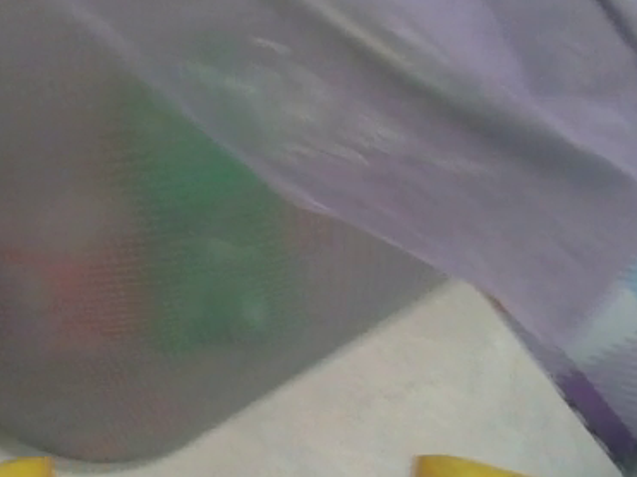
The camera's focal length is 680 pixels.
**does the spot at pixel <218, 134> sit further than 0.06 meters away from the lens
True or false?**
True

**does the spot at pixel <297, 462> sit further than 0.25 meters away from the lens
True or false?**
True

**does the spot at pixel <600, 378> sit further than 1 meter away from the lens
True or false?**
False

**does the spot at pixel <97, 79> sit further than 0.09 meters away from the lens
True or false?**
True

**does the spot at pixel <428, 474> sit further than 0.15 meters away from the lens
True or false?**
False

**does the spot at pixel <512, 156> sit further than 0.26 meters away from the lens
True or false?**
False

